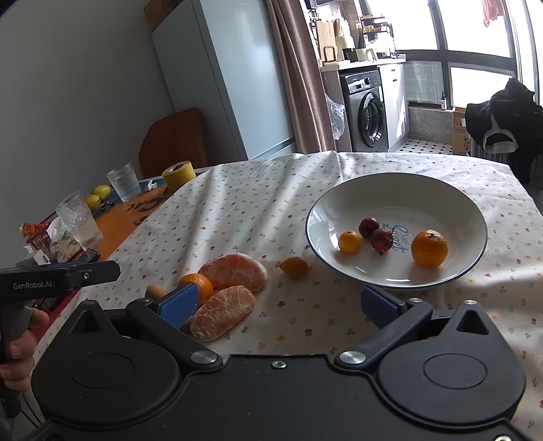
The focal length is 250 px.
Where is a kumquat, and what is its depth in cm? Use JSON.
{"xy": [294, 267], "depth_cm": 26.4}
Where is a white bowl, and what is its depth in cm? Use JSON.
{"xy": [468, 207], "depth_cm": 23.5}
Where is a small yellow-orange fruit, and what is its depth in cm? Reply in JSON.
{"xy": [350, 242], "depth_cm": 26.4}
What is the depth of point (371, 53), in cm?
158.9
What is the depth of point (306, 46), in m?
1.060
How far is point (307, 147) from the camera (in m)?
1.296
